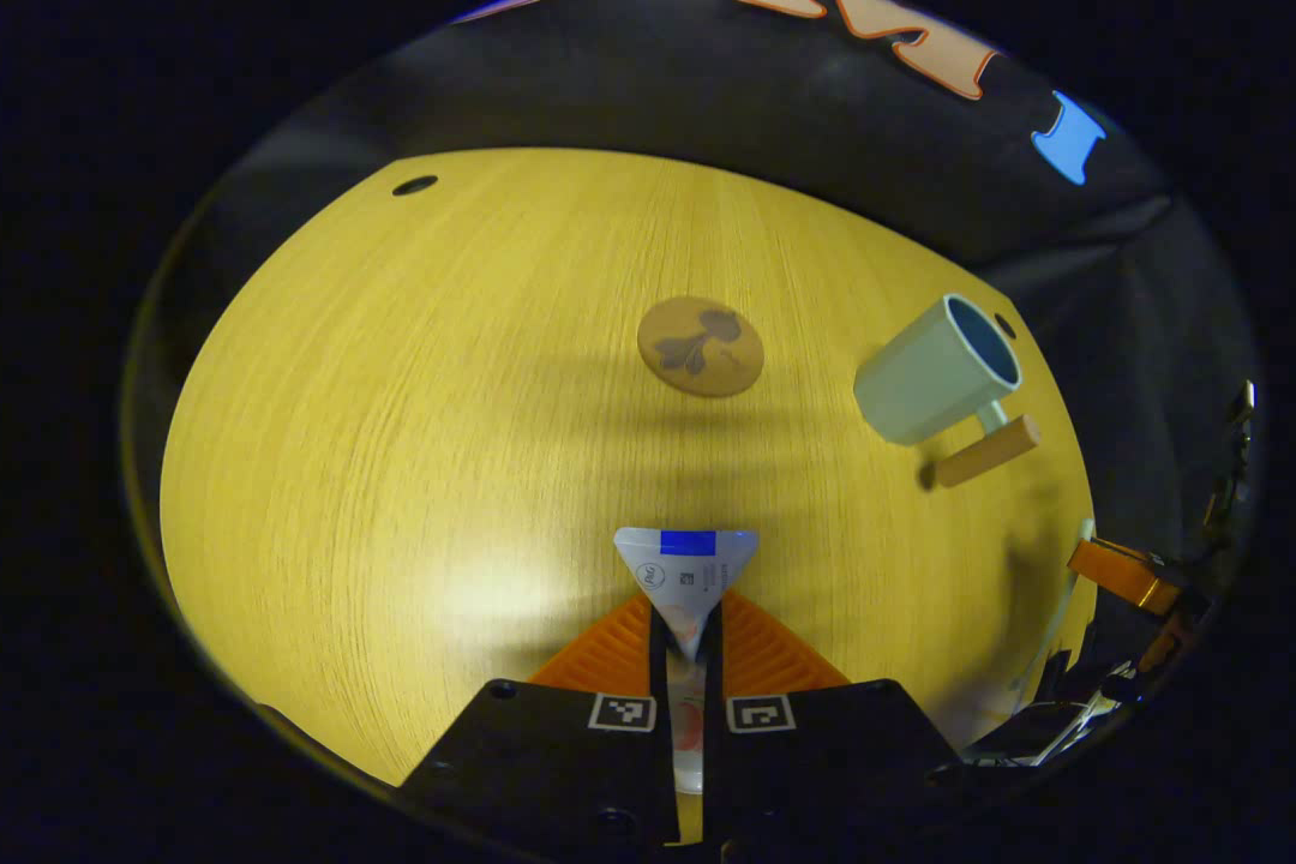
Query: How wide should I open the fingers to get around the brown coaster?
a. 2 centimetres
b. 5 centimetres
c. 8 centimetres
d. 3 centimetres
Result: c
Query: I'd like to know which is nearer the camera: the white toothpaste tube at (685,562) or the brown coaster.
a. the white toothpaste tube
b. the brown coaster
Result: a
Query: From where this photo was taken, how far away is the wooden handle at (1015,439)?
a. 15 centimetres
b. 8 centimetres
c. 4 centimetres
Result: a
